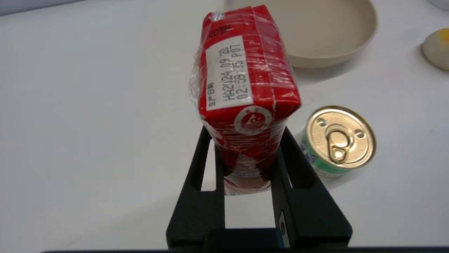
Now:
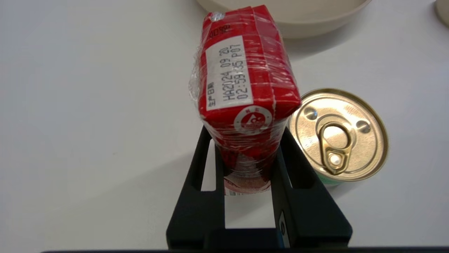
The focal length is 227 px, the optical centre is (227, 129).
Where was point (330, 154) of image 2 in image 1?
[335, 150]
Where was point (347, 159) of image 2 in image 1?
[347, 154]
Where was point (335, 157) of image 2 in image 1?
[338, 152]
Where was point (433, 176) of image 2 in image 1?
[414, 174]
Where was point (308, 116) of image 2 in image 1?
[319, 124]
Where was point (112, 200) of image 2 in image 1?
[179, 177]
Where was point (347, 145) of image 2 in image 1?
[347, 145]
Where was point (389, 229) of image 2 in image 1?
[379, 210]
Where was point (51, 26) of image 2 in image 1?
[129, 54]
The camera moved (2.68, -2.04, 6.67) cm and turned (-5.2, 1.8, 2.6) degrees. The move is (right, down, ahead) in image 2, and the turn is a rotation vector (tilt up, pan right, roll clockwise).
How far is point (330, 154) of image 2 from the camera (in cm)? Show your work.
Match in image 1: (335, 150)
Lens distortion: small
Corrected for the turn = (335, 150) rotated by (5.2, -1.8, -2.6) degrees = (326, 125)
Shift in y = 125 - 154 = -29 px
Pixels from centre = 125 - 129 = -4 px
Depth = (focal length * move down - pixels from centre * move ahead) / shift = (227 * (-2.04) - (-4) * 6.67) / (-29) = (-463.08 - (-26.68)) / (-29) = -436.4 / (-29) = 15.0 cm
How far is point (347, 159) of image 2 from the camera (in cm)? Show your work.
Match in image 1: (347, 154)
Lens distortion: small
Corrected for the turn = (347, 154) rotated by (5.2, -1.8, -2.6) degrees = (338, 128)
Shift in y = 128 - 159 = -31 px
Pixels from centre = 128 - 129 = -1 px
Depth = (focal length * move down - pixels from centre * move ahead) / shift = (227 * (-2.04) - (-1) * 6.67) / (-31) = (-463.08 - (-6.67)) / (-31) = -456.41 / (-31) = 14.7 cm
